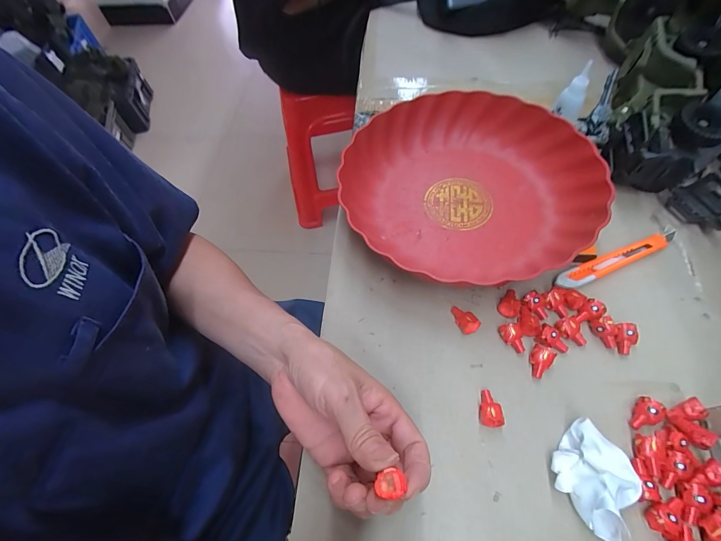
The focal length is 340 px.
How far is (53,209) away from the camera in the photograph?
19.1 centimetres

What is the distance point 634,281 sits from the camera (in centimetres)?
31.3

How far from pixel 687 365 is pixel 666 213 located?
0.16m

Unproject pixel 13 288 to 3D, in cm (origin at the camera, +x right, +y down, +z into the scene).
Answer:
(-16.4, 0.9, 16.1)

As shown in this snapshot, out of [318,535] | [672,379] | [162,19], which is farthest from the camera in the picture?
[162,19]

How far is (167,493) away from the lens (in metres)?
0.27

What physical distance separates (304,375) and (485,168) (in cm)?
30.8

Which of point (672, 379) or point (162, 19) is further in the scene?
point (162, 19)

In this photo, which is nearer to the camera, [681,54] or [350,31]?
[681,54]

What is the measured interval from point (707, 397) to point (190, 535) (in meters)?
0.45

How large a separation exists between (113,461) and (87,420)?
0.04 metres

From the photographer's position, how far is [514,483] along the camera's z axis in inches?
9.56

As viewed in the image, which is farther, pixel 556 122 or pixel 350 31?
pixel 350 31

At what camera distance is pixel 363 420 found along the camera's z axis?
8.22 inches

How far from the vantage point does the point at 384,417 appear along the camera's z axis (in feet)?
0.75

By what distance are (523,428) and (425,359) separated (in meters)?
0.09

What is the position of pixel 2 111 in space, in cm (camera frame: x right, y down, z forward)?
(-17.8, -7.9, 16.9)

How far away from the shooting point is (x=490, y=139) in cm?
39.7

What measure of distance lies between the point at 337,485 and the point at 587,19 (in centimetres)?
66.0

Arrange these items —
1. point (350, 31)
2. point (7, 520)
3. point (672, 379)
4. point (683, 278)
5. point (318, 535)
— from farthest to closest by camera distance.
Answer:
point (350, 31)
point (683, 278)
point (672, 379)
point (318, 535)
point (7, 520)

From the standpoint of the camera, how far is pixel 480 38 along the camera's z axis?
0.51 meters

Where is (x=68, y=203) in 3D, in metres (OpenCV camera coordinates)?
(-0.171, -0.039, 0.198)

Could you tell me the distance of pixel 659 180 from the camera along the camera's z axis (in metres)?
0.34
